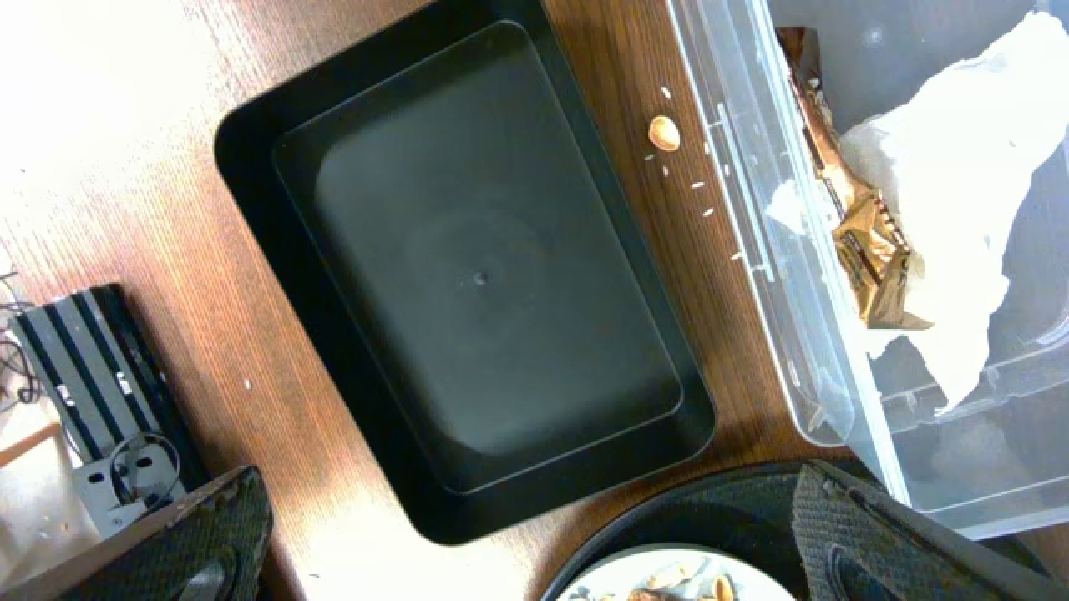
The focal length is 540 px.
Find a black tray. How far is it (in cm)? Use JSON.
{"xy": [418, 169], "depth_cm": 31.4}
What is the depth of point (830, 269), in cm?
21.8
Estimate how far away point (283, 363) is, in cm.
34.4
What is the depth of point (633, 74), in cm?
29.8
